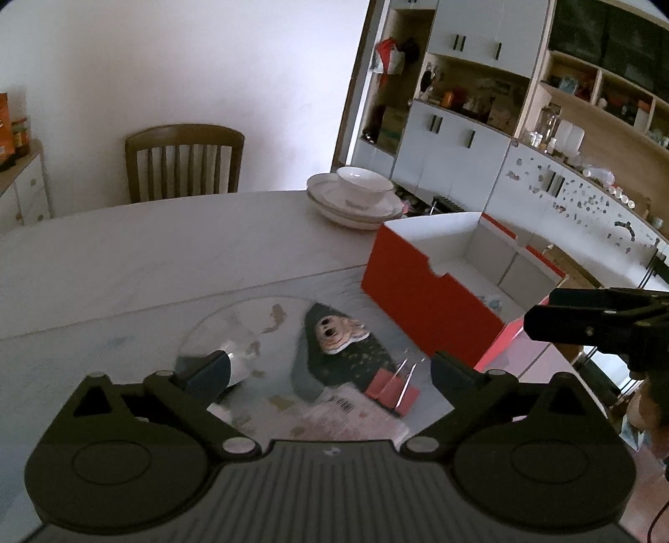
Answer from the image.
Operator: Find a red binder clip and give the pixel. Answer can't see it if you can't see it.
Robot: (390, 390)
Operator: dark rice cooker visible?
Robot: No.
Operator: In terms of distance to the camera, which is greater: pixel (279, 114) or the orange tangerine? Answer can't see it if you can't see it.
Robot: can't see it
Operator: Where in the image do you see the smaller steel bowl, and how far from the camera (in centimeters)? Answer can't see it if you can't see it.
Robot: can't see it
